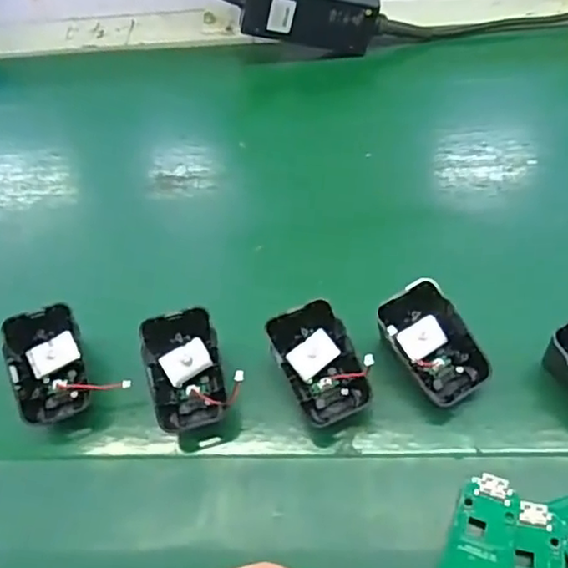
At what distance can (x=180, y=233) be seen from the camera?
1.08 meters

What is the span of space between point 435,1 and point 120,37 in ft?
1.02

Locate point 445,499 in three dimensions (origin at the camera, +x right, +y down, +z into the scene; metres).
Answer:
(0.085, 0.114, 0.331)

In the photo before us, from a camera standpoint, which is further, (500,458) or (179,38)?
(179,38)

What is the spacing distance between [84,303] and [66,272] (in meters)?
0.06

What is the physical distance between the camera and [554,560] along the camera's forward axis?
306mm

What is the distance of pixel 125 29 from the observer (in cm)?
62.5

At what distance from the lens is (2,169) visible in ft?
1.75

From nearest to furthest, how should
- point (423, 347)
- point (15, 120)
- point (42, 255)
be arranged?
point (423, 347), point (15, 120), point (42, 255)

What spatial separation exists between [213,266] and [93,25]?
20.25 inches

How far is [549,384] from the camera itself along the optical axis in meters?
0.38

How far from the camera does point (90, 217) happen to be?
1.05 metres

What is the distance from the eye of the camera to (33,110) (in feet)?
3.05

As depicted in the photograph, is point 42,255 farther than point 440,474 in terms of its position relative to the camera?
Yes

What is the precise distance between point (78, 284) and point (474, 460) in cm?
84.7

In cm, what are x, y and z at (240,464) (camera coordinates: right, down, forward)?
(-2.4, 10.2, 35.6)

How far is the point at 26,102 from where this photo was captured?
904 mm

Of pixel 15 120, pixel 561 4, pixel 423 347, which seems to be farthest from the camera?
pixel 15 120

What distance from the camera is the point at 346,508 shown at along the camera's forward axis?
0.33 metres

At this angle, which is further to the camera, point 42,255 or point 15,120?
point 42,255

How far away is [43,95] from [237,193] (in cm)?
32.1

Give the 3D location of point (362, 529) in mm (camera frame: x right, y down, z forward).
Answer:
(41, 128, 328)

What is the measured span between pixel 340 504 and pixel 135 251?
0.83m
